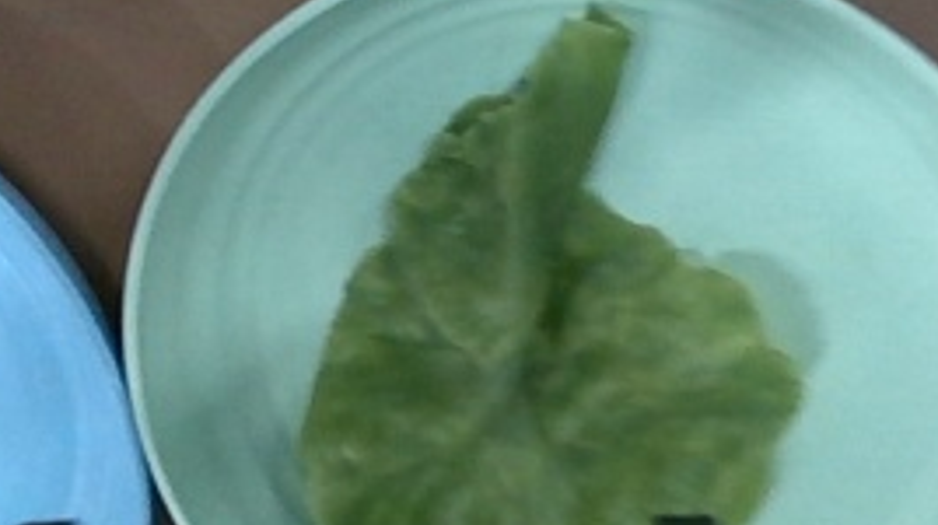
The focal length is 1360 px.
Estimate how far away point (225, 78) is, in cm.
27.4
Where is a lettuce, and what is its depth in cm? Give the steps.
Position in the image: (540, 383)
Endpoints: (380, 243), (775, 440)
Span in the image = sqrt((775 - 380)^2 + (440 - 243)^2) = 441 px
Real span: about 9.2 cm
Distance = focal length * real span / span in the image = 1360 * 9.2 / 441 = 28.4 cm
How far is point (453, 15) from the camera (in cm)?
27.6
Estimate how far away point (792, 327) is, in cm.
28.0
